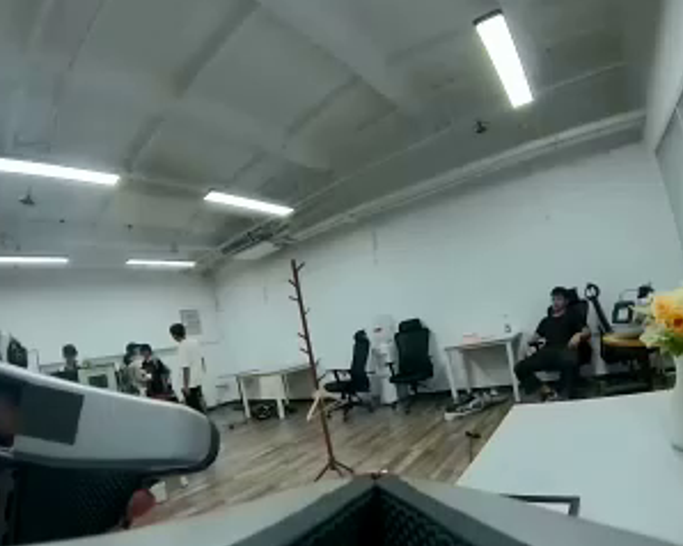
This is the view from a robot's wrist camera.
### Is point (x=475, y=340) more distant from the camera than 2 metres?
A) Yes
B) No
A)

